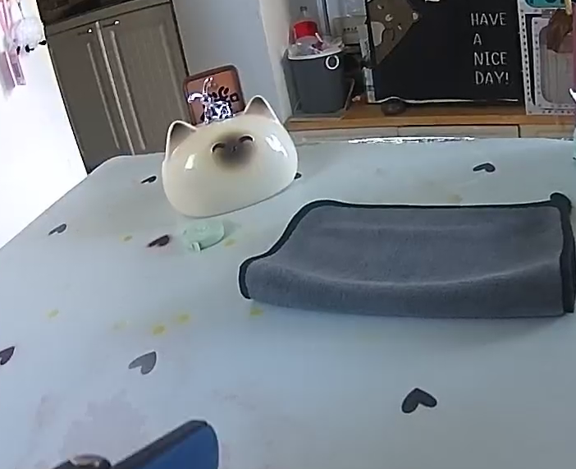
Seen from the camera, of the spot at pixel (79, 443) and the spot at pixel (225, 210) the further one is the spot at pixel (225, 210).
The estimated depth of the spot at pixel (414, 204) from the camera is 26 in.
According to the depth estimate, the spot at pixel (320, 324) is 20 in from the camera.
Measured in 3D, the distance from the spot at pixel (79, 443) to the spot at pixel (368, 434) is 9 in.
